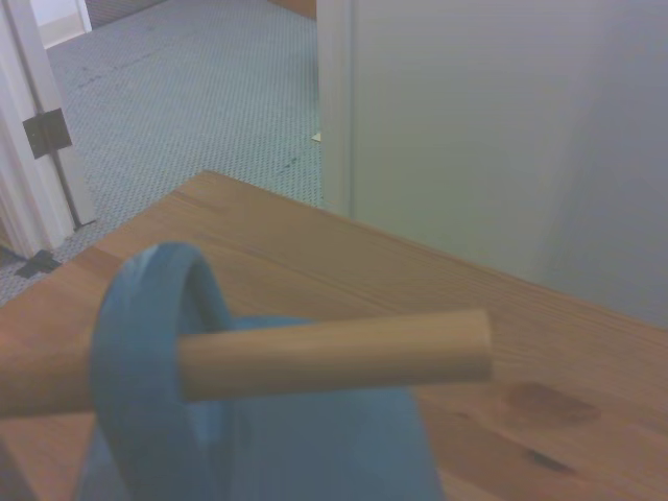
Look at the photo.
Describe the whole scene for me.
A round wooden rod passes through a blue loop-shaped part above a wooden tabletop with visible grain. Behind the table are a pale wall or panel and a doorway opening onto a grey-blue patterned floor. A metal hinge is visible on the door frame at the left.
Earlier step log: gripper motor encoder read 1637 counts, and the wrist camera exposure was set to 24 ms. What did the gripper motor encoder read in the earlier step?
The gripper motor encoder read 1637 counts.
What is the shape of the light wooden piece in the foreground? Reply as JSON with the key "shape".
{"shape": "cylinder"}
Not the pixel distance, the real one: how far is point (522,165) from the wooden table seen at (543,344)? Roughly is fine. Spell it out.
thirty-three centimetres
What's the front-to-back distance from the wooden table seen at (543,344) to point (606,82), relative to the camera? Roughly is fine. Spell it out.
nineteen centimetres
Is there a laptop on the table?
No, there isn't one.
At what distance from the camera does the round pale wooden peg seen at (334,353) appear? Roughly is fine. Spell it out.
nine centimetres
